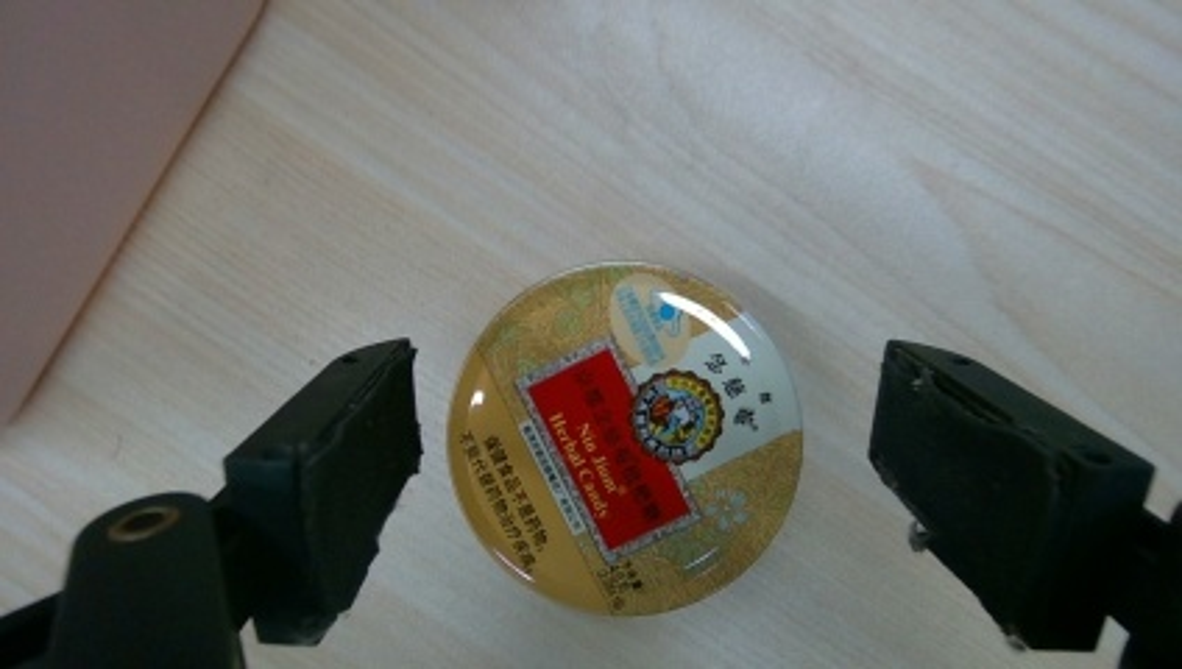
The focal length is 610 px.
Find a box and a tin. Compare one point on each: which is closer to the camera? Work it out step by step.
Box: pixel (96, 154), depth ≈ 14.0 cm
Tin: pixel (628, 430), depth ≈ 11.7 cm
Comparison: 11.7 < 14.0
Closer: tin
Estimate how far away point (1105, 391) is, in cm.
13.6
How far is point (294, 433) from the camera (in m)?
0.067
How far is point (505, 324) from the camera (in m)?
0.117
